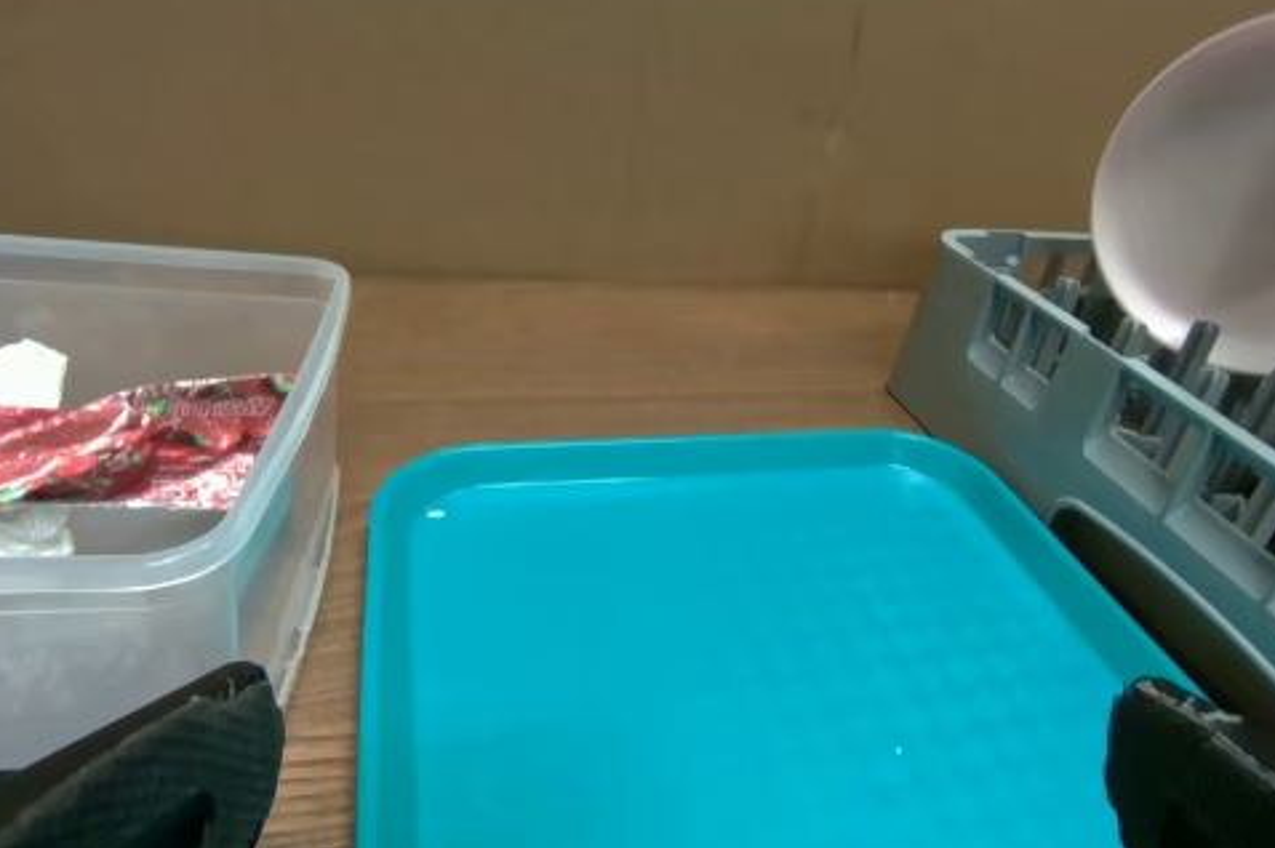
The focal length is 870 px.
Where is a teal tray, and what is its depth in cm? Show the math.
Position in the image: (753, 660)
Edges: (364, 657), (1166, 657)
Size in pixels = 1166 - 364 = 802 px
Physical size ~ 31.0 cm
Depth = focal length * physical size / size in pixels = 870 * 31.0 / 802 = 33.6 cm
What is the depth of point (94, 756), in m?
0.07
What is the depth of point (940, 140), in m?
0.65
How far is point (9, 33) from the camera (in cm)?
47.3
